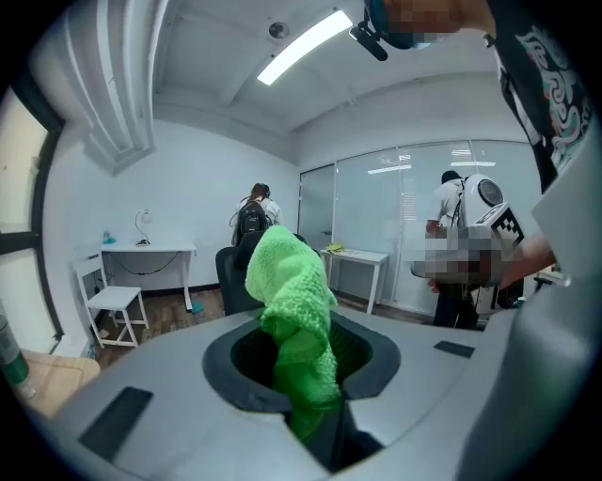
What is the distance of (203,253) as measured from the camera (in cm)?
188.3

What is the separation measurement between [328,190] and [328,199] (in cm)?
19.0

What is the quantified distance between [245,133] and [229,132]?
30.0 cm

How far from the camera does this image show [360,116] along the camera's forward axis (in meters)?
2.076

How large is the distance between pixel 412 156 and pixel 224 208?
300.8 centimetres

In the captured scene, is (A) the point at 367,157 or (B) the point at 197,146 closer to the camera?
(B) the point at 197,146

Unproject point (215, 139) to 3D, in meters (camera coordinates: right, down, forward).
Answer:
(-1.398, -1.622, 1.851)

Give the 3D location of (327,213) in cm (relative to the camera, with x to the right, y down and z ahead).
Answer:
(52.3, -47.9, 273.8)

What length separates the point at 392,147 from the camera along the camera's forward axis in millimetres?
1793

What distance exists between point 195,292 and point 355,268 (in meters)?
2.568

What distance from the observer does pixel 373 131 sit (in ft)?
6.450

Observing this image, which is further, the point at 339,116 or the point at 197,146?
the point at 339,116

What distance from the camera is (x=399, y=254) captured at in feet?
6.054

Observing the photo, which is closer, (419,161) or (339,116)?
(419,161)

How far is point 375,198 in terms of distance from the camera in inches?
81.71

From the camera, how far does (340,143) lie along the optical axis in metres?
2.417

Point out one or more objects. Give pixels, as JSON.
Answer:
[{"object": "cloth", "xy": [293, 315]}]

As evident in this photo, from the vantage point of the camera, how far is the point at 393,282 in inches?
74.12
